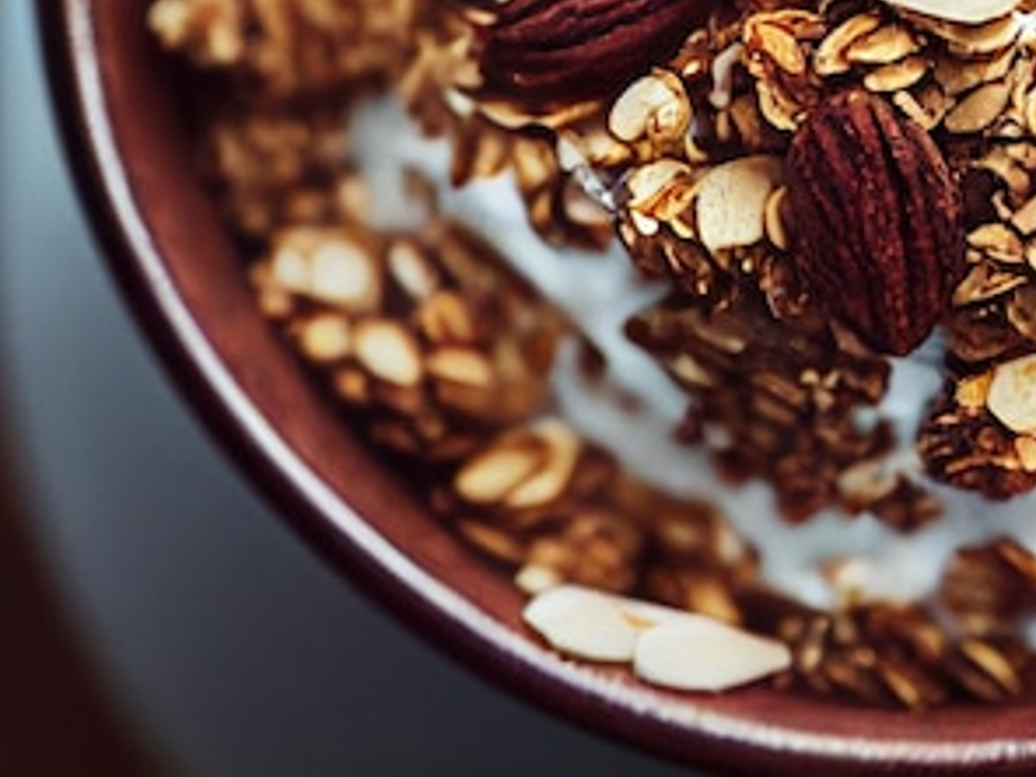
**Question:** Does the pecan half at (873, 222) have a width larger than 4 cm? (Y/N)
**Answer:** N

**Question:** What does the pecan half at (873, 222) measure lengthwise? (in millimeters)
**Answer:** About 24 mm

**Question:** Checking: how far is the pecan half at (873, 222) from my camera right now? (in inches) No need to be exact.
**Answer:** About 14 in

